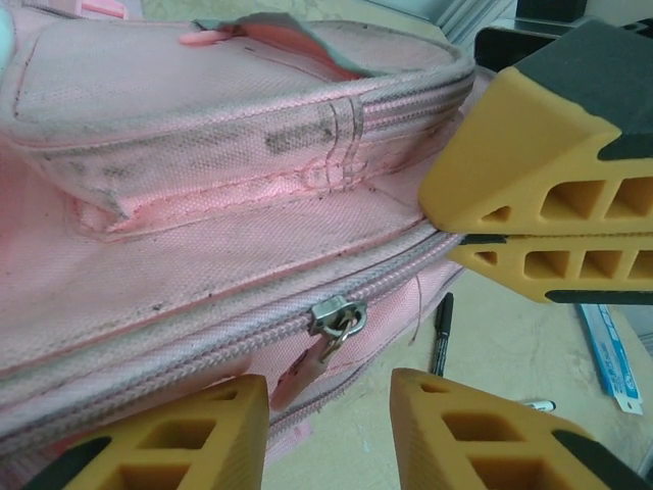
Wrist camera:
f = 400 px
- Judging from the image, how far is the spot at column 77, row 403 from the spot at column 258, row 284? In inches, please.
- They're about 1.4 in apart.
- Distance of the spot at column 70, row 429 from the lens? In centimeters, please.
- About 6.3 cm.
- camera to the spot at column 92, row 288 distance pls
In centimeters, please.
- 7.8 cm.
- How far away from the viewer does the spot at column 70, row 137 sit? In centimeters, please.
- The spot at column 70, row 137 sits about 7.3 cm away.
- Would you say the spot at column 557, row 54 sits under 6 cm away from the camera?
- no
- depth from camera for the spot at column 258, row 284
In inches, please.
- Roughly 3.1 in from the viewpoint.
